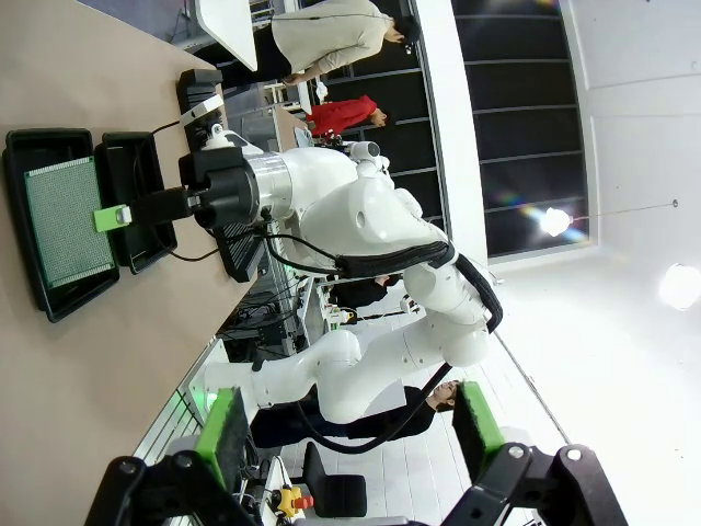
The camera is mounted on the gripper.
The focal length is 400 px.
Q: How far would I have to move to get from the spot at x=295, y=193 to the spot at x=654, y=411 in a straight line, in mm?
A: 3678 millimetres.
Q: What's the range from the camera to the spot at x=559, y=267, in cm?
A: 531.9 centimetres.
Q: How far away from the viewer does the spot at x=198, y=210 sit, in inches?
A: 15.9 inches.
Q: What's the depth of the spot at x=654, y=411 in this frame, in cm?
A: 256.2 centimetres.
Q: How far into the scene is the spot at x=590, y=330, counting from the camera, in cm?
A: 385.6 centimetres.
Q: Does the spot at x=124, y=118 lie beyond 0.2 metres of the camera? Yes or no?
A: Yes.
